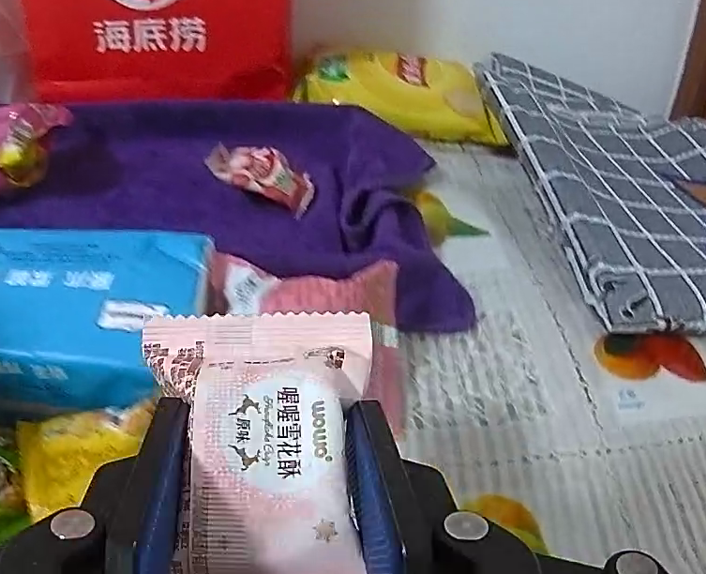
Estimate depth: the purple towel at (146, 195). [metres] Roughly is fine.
0.38 m.
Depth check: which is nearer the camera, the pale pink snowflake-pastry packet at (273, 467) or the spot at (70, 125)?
The pale pink snowflake-pastry packet at (273, 467).
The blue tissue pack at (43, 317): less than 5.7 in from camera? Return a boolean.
False
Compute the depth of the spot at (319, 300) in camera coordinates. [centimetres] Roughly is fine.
24 cm.
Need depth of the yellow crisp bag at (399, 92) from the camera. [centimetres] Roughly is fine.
47 cm.
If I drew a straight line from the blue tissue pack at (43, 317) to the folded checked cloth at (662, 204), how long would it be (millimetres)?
428 mm.
